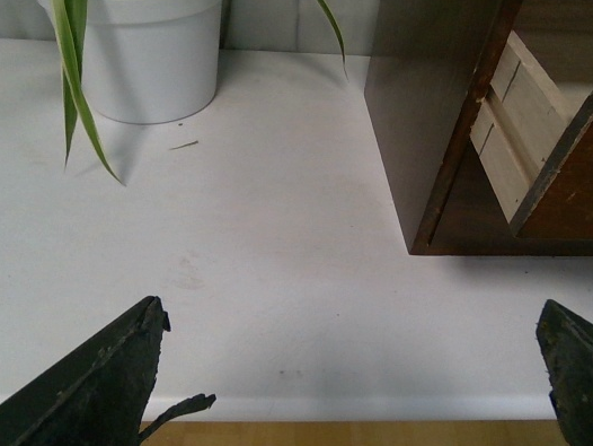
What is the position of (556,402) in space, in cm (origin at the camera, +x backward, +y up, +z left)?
(-9.1, -3.7, -5.4)

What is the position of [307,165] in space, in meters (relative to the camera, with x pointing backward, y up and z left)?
(-0.448, 0.057, -0.011)

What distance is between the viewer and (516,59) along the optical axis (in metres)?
0.225

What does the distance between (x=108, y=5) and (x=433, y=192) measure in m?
0.299

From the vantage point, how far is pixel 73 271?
0.337m

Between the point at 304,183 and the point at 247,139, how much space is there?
9.1 cm

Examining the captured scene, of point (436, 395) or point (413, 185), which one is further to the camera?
point (413, 185)

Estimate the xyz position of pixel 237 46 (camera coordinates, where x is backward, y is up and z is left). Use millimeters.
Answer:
(-610, 237, 79)

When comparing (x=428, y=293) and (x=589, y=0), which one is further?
(x=428, y=293)

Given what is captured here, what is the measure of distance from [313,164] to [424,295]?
17.8 cm

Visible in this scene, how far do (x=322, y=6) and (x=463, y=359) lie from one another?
0.366 m

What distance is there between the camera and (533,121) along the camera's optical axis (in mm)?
208

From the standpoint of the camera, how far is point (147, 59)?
42.0 cm

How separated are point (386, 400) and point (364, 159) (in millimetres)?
253

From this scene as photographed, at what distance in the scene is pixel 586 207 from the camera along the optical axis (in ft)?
0.665

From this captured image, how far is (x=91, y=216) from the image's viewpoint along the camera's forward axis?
1.245 ft

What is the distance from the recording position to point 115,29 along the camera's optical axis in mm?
389

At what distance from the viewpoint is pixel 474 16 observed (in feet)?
0.822

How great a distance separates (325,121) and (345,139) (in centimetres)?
3.8

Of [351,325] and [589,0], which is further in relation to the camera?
[351,325]

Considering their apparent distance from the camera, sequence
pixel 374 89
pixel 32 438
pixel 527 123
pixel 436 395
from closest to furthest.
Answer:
1. pixel 32 438
2. pixel 527 123
3. pixel 436 395
4. pixel 374 89

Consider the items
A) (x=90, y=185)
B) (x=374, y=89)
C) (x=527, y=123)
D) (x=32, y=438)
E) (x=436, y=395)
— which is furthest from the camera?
(x=374, y=89)

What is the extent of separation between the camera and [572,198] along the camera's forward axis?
0.198 meters
